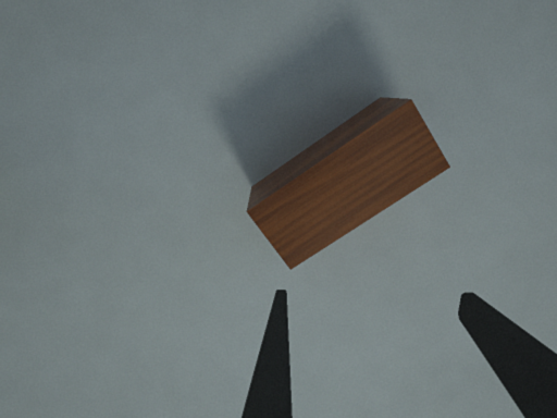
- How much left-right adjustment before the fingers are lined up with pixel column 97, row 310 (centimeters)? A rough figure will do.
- Left 19 centimetres
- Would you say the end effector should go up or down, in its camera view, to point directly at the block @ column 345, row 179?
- Up
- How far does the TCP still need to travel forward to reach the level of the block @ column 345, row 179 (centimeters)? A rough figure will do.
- 11 centimetres
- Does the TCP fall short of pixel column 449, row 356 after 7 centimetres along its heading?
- Yes
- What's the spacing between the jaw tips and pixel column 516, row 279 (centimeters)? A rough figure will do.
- 26 centimetres
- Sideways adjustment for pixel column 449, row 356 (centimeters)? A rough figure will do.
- Right 12 centimetres
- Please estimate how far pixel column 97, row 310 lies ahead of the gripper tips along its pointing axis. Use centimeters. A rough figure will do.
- 17 centimetres
